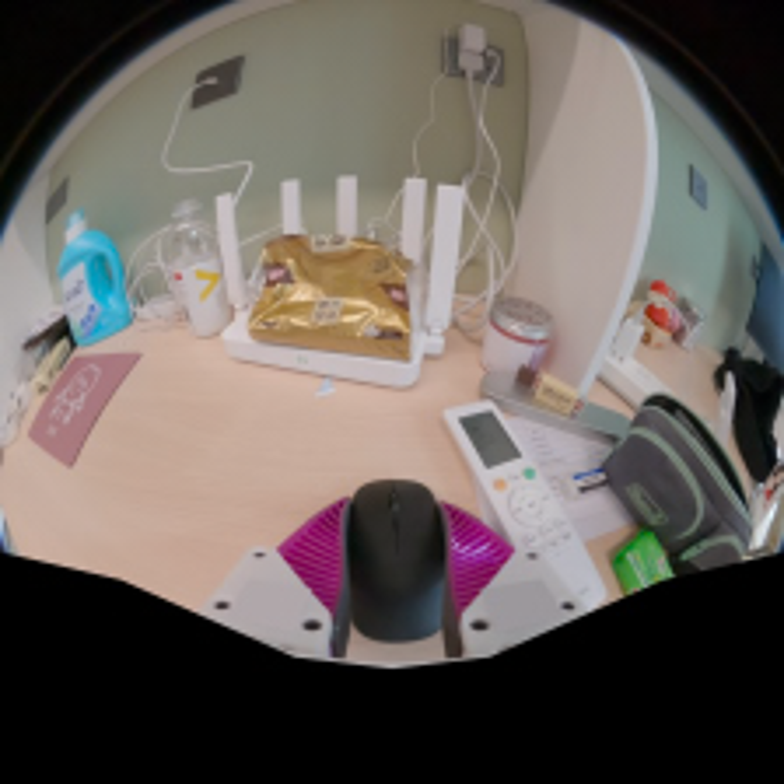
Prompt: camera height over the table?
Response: 19.8 cm

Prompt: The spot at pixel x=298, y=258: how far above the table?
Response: 11.0 cm

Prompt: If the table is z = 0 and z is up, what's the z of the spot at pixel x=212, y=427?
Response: 0.0 cm

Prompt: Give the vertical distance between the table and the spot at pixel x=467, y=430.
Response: 1.9 cm

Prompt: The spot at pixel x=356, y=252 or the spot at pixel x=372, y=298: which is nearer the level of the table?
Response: The spot at pixel x=372, y=298

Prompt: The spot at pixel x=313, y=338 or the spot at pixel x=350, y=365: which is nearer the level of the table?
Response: The spot at pixel x=350, y=365

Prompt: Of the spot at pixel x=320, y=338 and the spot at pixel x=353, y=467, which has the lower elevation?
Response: The spot at pixel x=353, y=467

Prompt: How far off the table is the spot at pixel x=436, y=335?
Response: 3.3 cm

